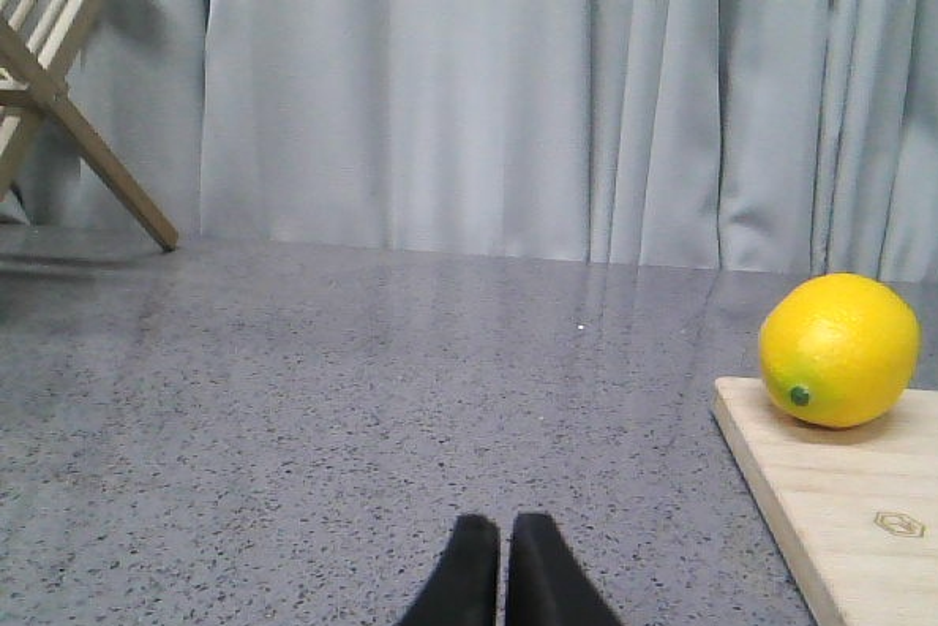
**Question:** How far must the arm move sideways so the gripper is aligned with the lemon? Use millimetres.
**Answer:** Right by 147 mm

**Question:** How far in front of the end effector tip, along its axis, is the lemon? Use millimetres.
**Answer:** 216 mm

